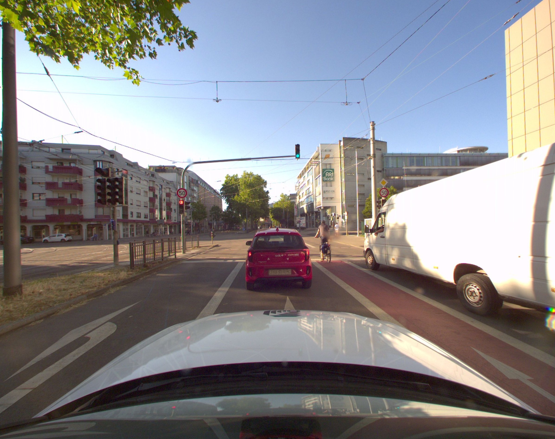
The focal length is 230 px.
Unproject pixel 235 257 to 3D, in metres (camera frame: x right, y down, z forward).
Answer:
(-2.08, 1.87, 11.20)

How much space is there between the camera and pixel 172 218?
7427 centimetres

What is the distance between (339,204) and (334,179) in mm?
7293

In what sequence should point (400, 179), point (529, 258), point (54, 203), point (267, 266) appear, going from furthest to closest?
point (400, 179)
point (54, 203)
point (267, 266)
point (529, 258)

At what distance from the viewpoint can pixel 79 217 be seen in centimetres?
4008

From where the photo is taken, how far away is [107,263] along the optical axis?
35.9 feet

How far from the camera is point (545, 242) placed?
285 cm

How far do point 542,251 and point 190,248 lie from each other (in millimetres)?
17795

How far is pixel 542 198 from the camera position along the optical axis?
2.94 metres

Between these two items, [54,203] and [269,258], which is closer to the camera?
[269,258]

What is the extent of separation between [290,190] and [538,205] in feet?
83.2

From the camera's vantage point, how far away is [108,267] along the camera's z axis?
890cm

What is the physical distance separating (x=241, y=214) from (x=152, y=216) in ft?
75.0

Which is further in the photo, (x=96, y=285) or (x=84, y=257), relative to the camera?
(x=84, y=257)

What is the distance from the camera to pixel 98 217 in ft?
134

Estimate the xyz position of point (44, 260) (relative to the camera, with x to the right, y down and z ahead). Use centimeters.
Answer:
(-1362, 236, 1327)

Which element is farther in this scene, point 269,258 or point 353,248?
point 353,248

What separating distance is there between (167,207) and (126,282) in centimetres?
7203

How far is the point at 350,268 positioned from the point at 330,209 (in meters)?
60.7

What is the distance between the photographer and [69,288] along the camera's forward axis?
5221 millimetres

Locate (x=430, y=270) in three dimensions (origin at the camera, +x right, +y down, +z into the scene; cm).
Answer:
(339, 112, 495)

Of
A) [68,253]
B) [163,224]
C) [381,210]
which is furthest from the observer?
[163,224]

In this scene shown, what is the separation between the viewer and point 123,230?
47.1 m
